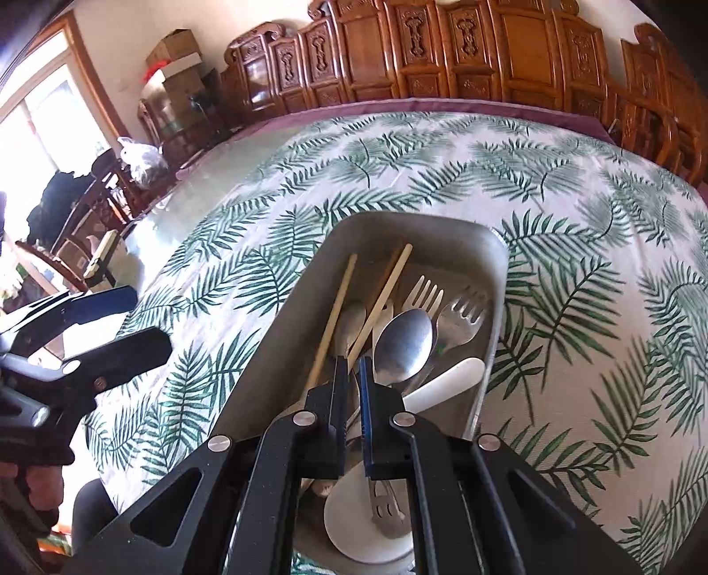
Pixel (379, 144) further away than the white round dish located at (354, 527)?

Yes

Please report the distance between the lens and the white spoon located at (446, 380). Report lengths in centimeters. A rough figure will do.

13

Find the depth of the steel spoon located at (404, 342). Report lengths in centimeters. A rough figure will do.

14

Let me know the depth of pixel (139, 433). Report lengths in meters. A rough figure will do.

0.19

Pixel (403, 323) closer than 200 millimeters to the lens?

Yes

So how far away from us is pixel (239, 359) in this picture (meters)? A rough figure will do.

0.22

